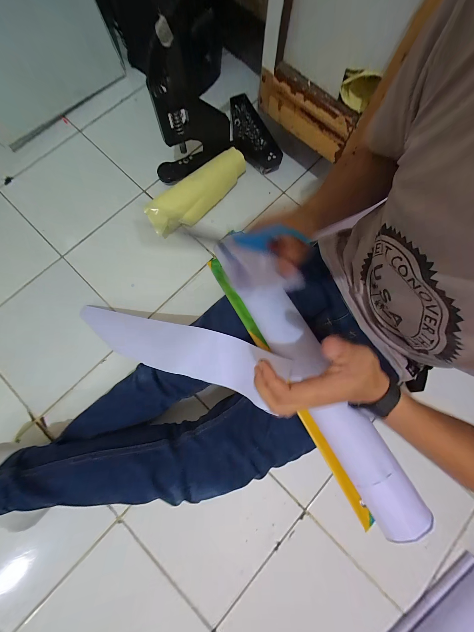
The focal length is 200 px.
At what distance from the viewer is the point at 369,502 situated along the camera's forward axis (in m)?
0.300

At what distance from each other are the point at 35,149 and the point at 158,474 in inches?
37.60

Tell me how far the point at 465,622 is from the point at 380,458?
531mm

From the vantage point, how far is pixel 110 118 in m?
0.676

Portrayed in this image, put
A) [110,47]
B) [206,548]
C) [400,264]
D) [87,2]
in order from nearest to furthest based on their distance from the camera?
[400,264]
[206,548]
[87,2]
[110,47]

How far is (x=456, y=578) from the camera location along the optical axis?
45.0 centimetres

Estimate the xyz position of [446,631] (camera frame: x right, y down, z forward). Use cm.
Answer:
(44.5, 66.9, 42.9)

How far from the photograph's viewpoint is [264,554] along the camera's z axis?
45.0cm

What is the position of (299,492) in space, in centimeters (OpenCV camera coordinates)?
(14.7, 41.8, 47.9)

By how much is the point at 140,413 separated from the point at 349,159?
74.9 centimetres

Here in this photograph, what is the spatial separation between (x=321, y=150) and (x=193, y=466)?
2.463 ft

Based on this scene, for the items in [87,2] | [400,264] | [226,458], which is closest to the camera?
[400,264]

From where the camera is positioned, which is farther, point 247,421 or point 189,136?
point 189,136

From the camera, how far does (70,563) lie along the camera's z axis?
47.2cm

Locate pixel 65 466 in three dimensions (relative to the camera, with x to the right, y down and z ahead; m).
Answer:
(-0.300, 0.264, 0.352)

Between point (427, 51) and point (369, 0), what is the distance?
20.22 inches

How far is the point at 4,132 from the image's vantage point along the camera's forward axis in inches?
22.58

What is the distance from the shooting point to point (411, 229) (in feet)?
0.723

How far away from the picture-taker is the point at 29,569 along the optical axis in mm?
458

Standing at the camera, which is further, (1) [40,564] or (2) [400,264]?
(1) [40,564]

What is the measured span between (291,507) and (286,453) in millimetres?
260

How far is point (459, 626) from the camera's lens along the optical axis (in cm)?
43.0

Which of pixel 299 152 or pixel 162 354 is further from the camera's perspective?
pixel 299 152
